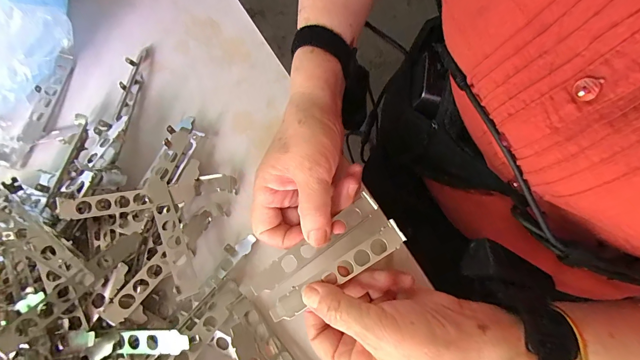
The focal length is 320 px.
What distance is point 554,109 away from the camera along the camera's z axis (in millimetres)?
189

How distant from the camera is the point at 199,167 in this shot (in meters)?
0.327

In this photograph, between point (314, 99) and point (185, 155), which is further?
point (185, 155)

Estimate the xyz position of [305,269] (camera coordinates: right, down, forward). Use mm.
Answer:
(-12, 73, 261)

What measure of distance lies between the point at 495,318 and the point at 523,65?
0.549ft

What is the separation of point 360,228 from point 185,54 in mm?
294

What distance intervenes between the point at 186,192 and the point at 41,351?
0.166m

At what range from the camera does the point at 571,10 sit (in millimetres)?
174

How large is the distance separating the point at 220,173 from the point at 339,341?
0.647 ft

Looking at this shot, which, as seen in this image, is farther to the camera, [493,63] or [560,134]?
[493,63]

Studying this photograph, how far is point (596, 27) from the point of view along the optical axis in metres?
0.170

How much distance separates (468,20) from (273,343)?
292 millimetres

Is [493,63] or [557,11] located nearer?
[557,11]

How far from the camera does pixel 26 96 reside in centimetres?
37.8

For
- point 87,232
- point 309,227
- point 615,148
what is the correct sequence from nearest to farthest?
point 615,148
point 309,227
point 87,232

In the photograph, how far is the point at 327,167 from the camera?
0.812 feet

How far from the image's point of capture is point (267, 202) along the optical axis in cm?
26.4

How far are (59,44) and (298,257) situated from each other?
0.345 metres

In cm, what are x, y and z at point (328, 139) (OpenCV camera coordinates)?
(0.6, -3.2, 25.3)

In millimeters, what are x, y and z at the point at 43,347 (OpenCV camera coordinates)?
(-223, 135, 256)

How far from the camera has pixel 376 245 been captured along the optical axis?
251mm

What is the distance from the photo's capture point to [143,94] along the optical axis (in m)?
0.368

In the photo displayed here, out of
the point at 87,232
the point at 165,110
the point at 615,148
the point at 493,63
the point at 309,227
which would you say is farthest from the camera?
the point at 165,110
